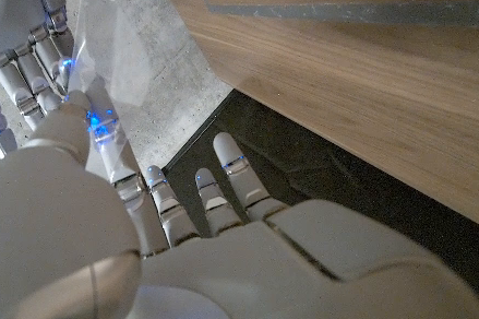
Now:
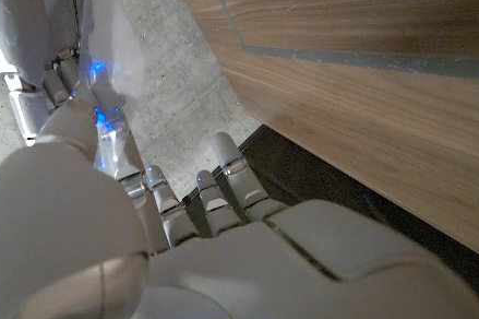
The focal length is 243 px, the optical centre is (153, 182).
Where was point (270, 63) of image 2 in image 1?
[234, 23]
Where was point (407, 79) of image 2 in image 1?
[358, 29]
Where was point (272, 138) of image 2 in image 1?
[242, 101]
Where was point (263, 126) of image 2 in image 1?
[234, 90]
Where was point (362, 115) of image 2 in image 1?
[321, 70]
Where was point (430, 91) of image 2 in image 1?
[378, 39]
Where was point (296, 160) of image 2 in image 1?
[265, 121]
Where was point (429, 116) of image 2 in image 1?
[378, 65]
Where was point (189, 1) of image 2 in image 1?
out of view
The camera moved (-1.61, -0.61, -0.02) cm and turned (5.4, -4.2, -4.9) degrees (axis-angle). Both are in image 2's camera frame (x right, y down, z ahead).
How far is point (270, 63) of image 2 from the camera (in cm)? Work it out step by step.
Match in image 1: (234, 23)
Lens distortion: small, but non-square pixels can throw off triangulation
Depth ~ 45.6 cm
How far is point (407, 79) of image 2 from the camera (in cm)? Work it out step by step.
Match in image 1: (358, 29)
Lens distortion: small, but non-square pixels can throw off triangulation
Depth ~ 23.7 cm
